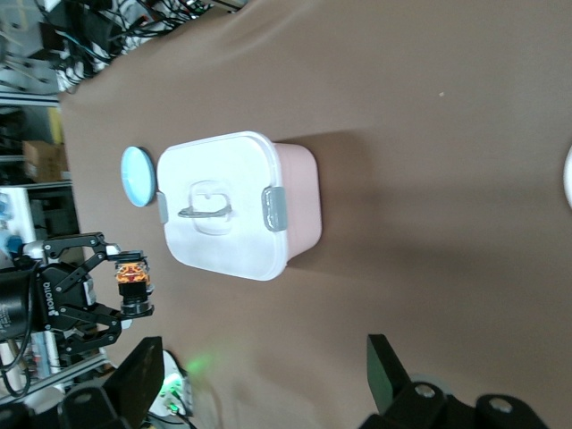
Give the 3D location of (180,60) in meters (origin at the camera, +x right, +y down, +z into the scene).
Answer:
(-0.268, -0.385, 0.851)

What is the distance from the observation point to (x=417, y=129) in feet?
1.66

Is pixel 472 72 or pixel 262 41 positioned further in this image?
pixel 262 41

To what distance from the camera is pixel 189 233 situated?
66.8cm

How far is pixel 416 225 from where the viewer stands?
0.53 meters

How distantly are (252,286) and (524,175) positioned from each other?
22.83 inches

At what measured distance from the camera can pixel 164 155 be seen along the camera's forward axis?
67.9 centimetres

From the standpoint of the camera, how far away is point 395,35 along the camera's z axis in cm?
50.3

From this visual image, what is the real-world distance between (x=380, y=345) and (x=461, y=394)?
506 millimetres

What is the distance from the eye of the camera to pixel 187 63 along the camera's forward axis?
83.4cm

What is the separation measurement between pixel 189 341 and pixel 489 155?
3.094ft

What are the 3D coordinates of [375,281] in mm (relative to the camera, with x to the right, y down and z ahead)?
(150, 113, 593)

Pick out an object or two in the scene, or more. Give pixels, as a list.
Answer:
- orange switch [132, 269]

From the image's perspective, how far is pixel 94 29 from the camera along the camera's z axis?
1077mm

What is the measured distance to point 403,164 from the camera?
52.8 cm

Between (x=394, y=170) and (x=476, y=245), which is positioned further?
(x=394, y=170)

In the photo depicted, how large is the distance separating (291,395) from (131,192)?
2.564ft

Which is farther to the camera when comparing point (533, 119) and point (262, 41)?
point (262, 41)
